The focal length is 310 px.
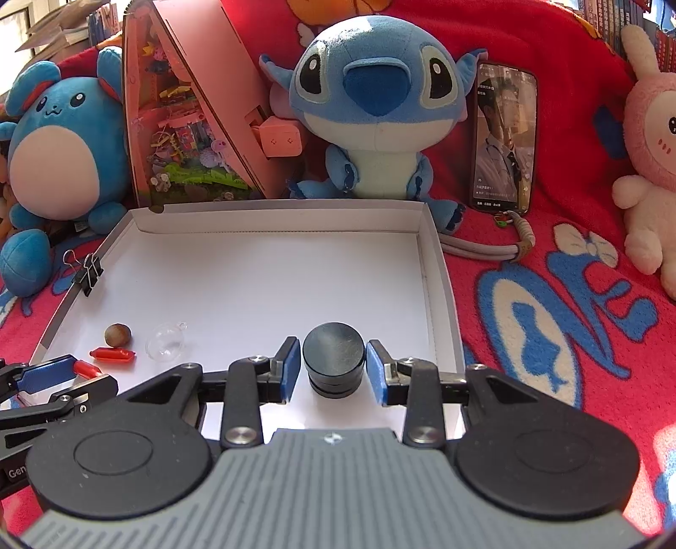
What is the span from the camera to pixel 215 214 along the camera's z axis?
0.915ft

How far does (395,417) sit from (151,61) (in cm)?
34.0

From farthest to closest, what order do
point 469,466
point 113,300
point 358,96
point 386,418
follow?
point 113,300, point 358,96, point 386,418, point 469,466

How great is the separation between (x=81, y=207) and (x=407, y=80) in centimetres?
36.7

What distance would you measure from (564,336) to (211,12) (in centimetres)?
42.4

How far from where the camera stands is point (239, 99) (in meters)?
0.255

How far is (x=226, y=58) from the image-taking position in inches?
9.33

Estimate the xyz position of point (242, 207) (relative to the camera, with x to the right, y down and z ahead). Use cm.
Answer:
(-8.2, -5.5, 27.3)

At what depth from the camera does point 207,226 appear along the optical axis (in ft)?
0.939

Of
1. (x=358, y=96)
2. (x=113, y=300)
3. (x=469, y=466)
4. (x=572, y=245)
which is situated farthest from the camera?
(x=572, y=245)

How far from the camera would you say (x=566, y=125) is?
0.840ft

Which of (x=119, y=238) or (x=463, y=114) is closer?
(x=463, y=114)

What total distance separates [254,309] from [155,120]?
0.217 meters

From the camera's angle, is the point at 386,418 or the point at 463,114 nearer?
the point at 386,418

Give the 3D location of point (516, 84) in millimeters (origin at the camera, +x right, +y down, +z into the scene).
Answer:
(192, -194, 248)

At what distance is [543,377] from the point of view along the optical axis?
17.2 cm

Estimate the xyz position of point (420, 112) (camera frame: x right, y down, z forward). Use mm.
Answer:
(64, -116, 207)

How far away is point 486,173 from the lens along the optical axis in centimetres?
29.5

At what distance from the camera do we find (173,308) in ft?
0.751

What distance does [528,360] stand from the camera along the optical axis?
18.2cm

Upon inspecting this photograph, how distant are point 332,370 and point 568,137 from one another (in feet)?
1.158

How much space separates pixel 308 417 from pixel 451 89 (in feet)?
0.835

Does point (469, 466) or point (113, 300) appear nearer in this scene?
point (469, 466)
